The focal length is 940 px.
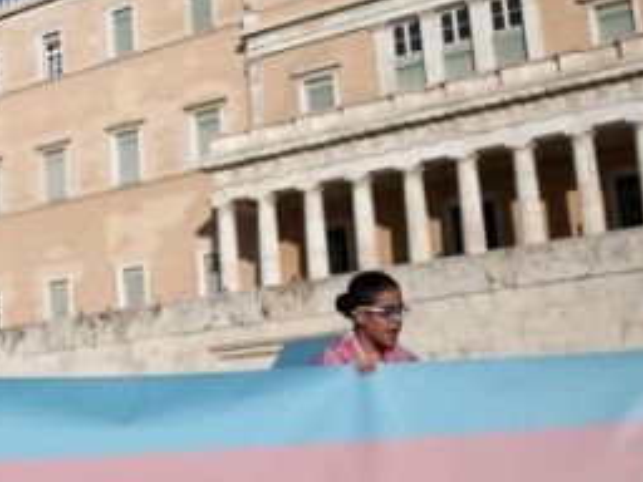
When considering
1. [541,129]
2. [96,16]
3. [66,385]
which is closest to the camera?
[66,385]

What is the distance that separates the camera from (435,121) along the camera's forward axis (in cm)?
2653

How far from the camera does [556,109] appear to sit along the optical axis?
25.4 metres

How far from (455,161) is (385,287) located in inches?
888

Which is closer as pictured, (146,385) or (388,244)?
(146,385)

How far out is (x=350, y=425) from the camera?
3.82 m

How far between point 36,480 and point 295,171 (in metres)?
25.2

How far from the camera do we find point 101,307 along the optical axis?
33445mm

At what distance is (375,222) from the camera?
29.4 meters

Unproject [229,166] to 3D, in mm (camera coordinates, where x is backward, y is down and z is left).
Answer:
(-28994, -2304, 2872)

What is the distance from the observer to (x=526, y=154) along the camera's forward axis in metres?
25.9

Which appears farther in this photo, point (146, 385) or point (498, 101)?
point (498, 101)

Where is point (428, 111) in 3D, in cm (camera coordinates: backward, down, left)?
(-2642, -352, -277)

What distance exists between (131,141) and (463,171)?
1370cm

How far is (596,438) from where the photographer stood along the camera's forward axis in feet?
14.2

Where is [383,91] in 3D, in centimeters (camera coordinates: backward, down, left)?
(-3048, -473, -182)

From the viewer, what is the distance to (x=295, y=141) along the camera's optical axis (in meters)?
28.0

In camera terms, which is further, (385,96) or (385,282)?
(385,96)

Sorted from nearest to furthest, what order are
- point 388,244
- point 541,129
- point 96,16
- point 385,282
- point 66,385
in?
1. point 66,385
2. point 385,282
3. point 541,129
4. point 388,244
5. point 96,16

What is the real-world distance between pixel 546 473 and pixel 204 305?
62.0 feet

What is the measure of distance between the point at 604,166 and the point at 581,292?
381 inches

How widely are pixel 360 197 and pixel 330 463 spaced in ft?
78.4

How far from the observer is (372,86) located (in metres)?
30.9
